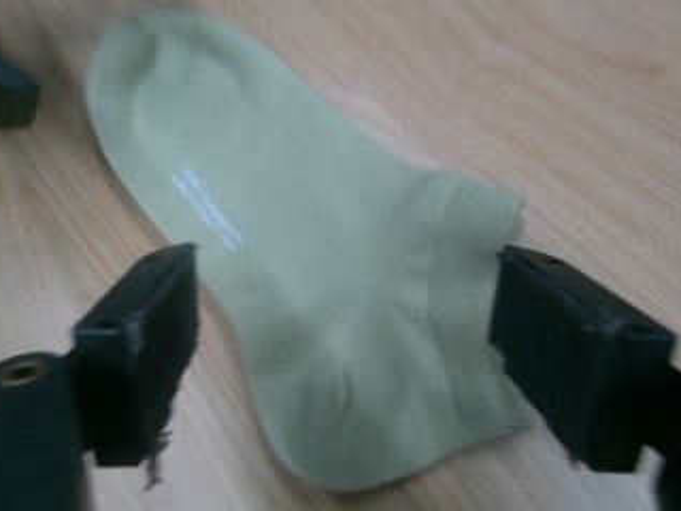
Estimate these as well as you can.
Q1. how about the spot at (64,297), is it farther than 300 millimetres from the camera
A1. No

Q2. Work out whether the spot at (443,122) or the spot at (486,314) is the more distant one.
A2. The spot at (443,122)

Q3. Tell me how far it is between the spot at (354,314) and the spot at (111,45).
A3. 162 millimetres

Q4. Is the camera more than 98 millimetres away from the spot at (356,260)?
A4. Yes

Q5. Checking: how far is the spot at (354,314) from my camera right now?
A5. 148 millimetres

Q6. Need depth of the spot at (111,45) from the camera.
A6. 197 millimetres

